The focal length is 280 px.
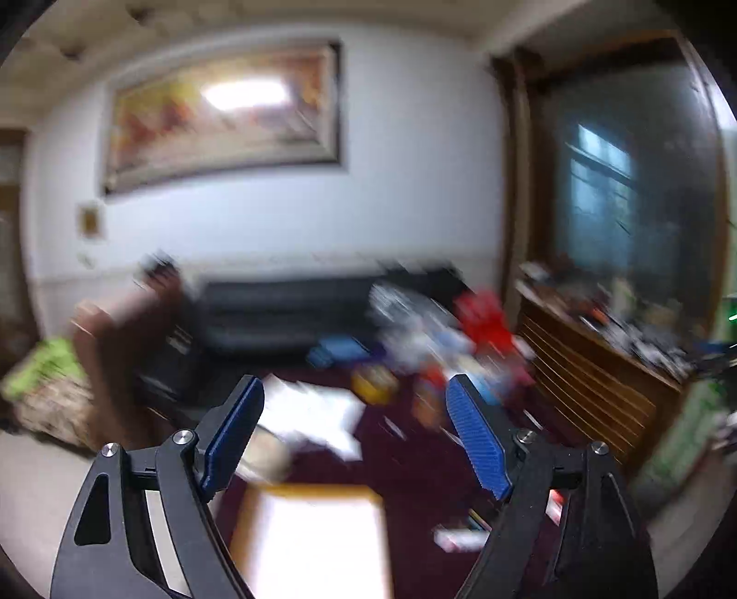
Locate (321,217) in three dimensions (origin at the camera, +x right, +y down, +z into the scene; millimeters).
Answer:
(-216, -557, 1783)

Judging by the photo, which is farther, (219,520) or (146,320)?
(146,320)

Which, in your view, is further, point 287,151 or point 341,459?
point 287,151

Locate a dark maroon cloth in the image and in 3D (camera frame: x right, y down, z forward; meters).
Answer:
(415,466), at (0.139, 0.372, 0.565)

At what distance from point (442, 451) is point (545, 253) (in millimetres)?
1526

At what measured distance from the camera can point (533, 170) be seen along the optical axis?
1.38 meters

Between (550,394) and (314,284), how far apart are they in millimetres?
1527

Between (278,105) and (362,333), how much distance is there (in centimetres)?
157.4

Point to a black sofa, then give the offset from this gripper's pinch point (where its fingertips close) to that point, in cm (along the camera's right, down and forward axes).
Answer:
(286,314), offset (-40.7, 3.0, 153.4)

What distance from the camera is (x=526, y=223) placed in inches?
59.84

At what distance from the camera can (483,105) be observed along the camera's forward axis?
5.318 ft

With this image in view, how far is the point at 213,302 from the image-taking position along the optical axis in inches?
62.31

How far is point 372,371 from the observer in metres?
0.88

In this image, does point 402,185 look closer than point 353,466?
No

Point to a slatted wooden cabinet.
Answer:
(594,387)

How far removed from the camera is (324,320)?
1.70 metres

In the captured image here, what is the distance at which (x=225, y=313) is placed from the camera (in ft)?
5.26

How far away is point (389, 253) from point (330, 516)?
1.68m

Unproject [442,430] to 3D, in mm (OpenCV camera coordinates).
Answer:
(230, 333, 670)

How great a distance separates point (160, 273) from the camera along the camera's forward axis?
5.036 feet

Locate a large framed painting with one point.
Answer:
(226, 115)
